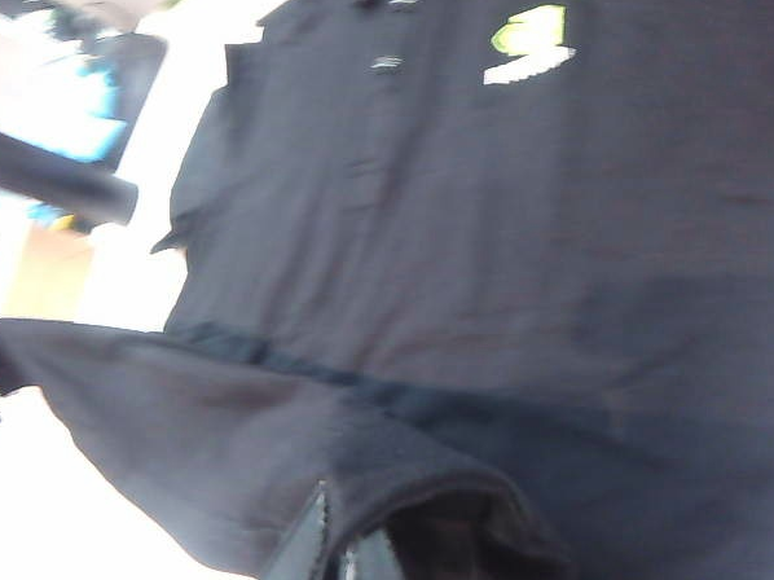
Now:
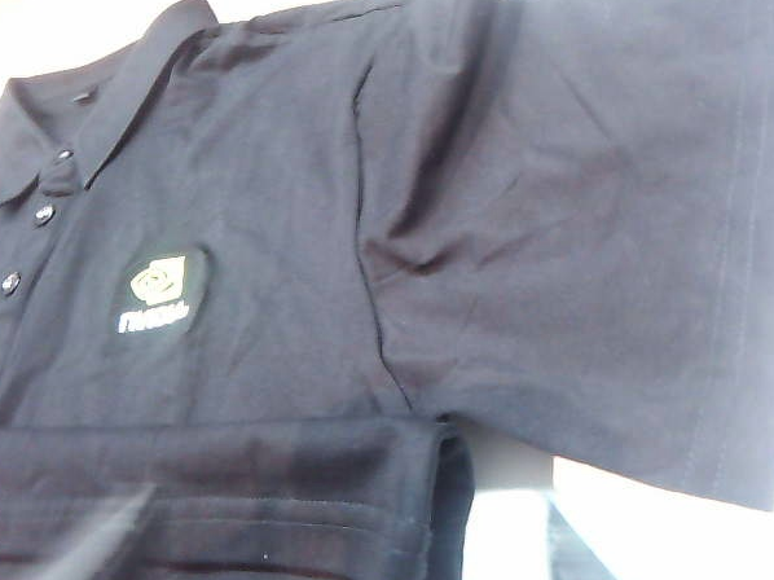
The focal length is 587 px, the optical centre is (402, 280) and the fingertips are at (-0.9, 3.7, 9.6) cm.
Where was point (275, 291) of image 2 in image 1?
[661, 15]
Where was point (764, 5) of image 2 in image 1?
out of view
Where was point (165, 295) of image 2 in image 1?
[532, 43]
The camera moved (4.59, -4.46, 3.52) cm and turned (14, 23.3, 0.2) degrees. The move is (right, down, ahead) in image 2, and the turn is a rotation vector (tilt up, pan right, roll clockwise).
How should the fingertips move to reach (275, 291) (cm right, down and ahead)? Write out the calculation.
In image 1: (661, 15)
Lens distortion: small
Corrected for the turn = (661, 15) rotated by (-14, -23.3, -0.2) degrees = (397, 188)
Parallax in x = 397 - 275 = 122 px
Pixels from centre = 397 - 402 = -5 px
Depth = (focal length · move right - pixels from centre · move ahead) / parallax = (587 · 4.59 - (-5) · 3.52) / 122 = (2694.33 - (-17.6)) / 122 = 2711.93 / 122 = 22.2 cm
Right of the camera = (x - centre x) · depth / focal length = (275 - 402) · 22.2 / 587 = -4.8 cm
Down from the camera = (y - centre y) · depth / focal length = (291 - 280) · 22.2 / 587 = 0.4 cm
From the fingertips = (right, down, depth) - fingertips = (-4.8, 0.4, 22.2) - (-0.9, 3.7, 9.6) = (-3.9, -3.3, 12.6) cm
Between the fingers? no
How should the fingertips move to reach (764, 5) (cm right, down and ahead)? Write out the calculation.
In image 1: out of view, so can't triangulate
Depth ≈ 19.1 cm
Right of the camera = (x - centre x) · depth / focal length = (764 - 402) · 19.1 / 587 = 11.8 cm
Down from the camera = (y - centre y) · depth / focal length = (5 - 280) · 19.1 / 587 = -8.9 cm
From the fingertips = (right, down, depth) - fingertips = (11.8, -8.9, 19.1) - (-0.9, 3.7, 9.6) = (12.7, -12.6, 9.5) cm
Between the fingers? no
